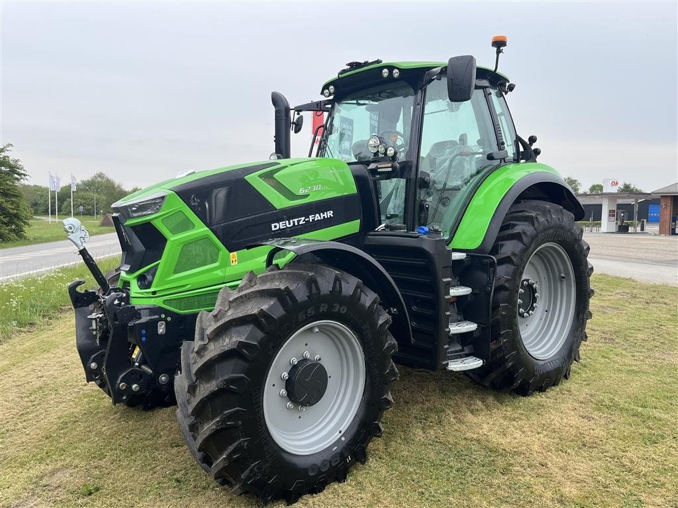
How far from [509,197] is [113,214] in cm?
292

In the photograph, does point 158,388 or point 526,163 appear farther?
point 526,163

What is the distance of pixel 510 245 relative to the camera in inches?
148

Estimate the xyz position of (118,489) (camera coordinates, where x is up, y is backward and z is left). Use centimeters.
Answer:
(-131, -267, 122)

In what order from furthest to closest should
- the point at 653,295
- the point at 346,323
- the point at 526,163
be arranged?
the point at 653,295, the point at 526,163, the point at 346,323

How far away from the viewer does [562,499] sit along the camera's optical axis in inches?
100

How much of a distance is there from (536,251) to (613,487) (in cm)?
198

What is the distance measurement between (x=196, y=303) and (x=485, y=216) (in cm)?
223

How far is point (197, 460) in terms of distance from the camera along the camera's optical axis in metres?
2.52

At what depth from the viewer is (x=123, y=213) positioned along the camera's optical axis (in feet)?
9.89

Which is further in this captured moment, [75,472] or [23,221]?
[23,221]

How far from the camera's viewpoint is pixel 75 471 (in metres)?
2.86

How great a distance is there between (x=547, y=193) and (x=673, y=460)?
2.50 m

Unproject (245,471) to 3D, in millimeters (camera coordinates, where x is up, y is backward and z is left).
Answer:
(-1085, -2393, 466)

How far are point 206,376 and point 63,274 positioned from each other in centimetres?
880

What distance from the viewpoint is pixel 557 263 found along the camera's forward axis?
14.6 feet

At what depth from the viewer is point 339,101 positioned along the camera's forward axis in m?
4.25

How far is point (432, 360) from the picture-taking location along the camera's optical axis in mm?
3285

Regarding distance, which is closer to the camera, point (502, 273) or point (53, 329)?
point (502, 273)

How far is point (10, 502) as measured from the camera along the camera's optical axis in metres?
2.58

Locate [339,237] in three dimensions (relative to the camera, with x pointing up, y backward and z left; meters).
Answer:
(0.12, -3.53, 0.00)

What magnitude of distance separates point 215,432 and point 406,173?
7.36ft

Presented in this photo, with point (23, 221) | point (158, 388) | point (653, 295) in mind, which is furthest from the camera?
point (23, 221)
